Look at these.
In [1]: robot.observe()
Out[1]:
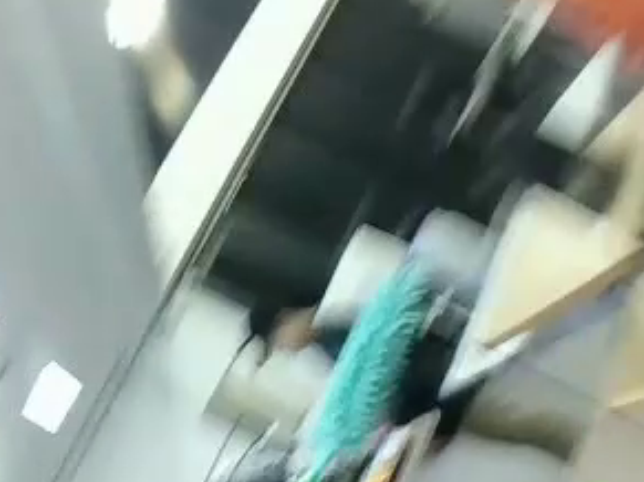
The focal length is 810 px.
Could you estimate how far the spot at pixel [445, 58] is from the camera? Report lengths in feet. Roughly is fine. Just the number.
19
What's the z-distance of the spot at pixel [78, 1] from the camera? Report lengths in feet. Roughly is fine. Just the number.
9
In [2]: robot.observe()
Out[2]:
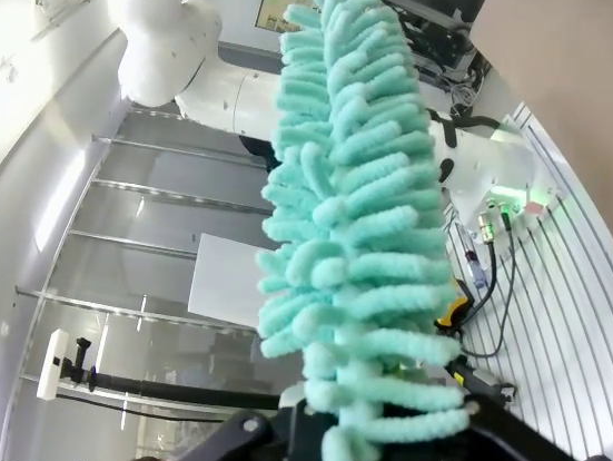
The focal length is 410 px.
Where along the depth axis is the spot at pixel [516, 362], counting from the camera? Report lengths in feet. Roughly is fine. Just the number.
2
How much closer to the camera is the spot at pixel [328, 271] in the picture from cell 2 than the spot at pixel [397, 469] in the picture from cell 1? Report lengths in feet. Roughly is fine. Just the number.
8
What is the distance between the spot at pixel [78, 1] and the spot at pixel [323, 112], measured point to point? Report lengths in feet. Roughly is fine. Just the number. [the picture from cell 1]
10
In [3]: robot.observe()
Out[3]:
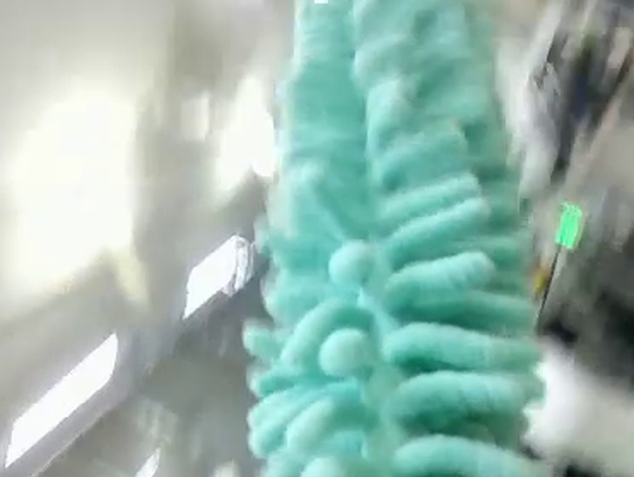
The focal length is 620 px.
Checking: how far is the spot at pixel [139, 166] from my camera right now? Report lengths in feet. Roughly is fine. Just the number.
9
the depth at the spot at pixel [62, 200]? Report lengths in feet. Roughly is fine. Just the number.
7
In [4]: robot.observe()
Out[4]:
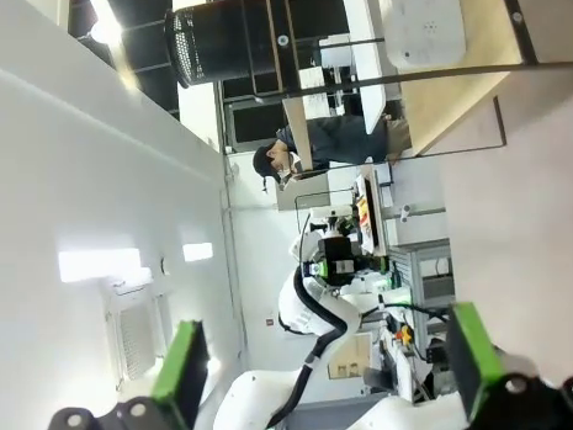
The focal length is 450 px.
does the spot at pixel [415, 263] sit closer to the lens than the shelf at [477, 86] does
No.
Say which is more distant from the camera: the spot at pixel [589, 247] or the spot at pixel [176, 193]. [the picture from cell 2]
spot at pixel [176, 193]
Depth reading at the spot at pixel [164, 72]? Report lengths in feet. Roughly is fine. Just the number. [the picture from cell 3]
8
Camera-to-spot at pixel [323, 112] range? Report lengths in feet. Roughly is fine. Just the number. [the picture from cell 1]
19
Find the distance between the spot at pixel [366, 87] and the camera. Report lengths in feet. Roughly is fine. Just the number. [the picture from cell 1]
19
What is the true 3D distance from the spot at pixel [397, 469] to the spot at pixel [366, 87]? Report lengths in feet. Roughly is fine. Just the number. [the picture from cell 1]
12
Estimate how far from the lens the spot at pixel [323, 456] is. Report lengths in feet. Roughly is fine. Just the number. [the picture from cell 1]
3
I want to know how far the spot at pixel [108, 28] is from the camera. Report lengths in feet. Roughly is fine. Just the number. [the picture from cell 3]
7
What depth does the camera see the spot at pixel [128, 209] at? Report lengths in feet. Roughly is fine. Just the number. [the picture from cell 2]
9
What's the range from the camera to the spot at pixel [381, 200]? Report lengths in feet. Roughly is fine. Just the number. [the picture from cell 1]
19
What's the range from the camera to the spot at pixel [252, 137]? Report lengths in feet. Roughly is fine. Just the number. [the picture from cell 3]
12
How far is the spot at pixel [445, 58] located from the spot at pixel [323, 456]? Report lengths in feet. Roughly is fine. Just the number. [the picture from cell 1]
17
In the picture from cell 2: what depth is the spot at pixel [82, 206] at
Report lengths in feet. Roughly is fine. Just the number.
9
